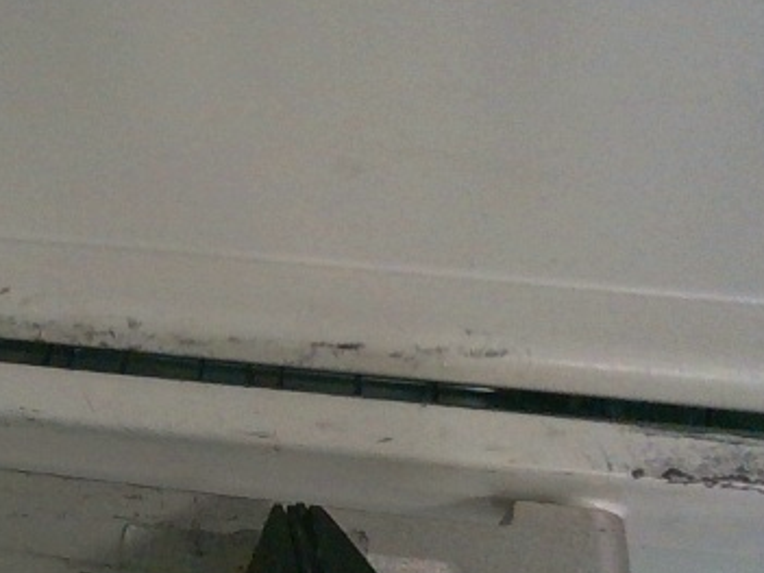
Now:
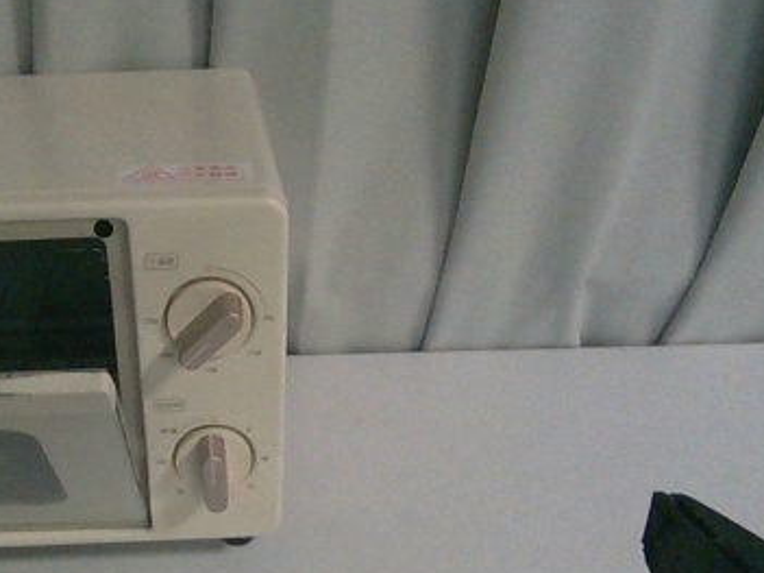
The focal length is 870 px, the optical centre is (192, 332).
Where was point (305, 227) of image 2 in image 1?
out of view
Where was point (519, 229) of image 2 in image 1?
out of view
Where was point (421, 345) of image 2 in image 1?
out of view
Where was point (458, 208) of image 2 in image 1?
out of view
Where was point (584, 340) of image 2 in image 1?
out of view
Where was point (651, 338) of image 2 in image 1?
out of view
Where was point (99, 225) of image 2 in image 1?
out of view
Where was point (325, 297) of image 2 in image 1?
out of view
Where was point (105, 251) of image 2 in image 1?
out of view
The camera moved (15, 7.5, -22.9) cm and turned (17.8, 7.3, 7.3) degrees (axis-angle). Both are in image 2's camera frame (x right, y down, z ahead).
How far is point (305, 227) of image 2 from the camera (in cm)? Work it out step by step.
Match in image 1: out of view, so can't triangulate
Depth by eye ≈ 53.3 cm
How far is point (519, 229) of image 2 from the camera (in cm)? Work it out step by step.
Match in image 1: out of view, so can't triangulate
Depth by eye ≈ 52.8 cm
